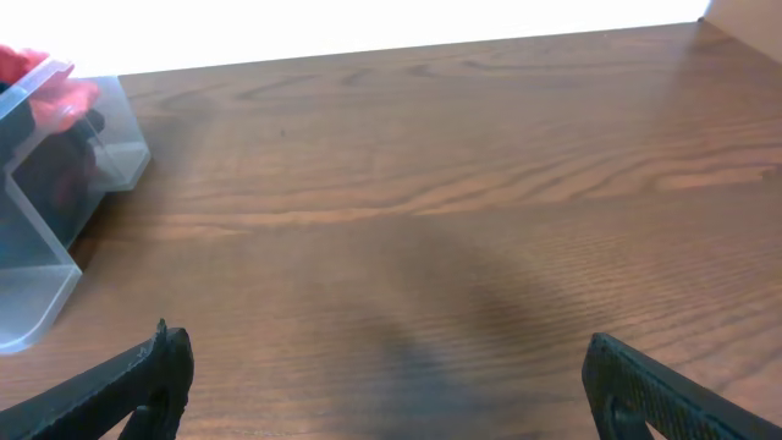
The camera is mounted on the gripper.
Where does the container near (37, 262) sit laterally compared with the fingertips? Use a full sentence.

Relative to the jaws, the side-to-side position of the container near (37, 262) is 0.273 meters to the left.

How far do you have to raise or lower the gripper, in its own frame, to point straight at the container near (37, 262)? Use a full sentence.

In the tool frame, the vertical correction needed to align with the container near (37, 262) is 0.086 meters down.

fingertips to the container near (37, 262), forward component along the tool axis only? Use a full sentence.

The approach-axis offset between the TCP and the container near (37, 262) is 0.189 meters.

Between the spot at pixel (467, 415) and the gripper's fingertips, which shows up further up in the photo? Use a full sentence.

In the photo, the gripper's fingertips appear further up.

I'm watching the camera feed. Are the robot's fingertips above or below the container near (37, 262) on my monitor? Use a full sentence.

In the picture, the robot's fingertips are below the container near (37, 262).

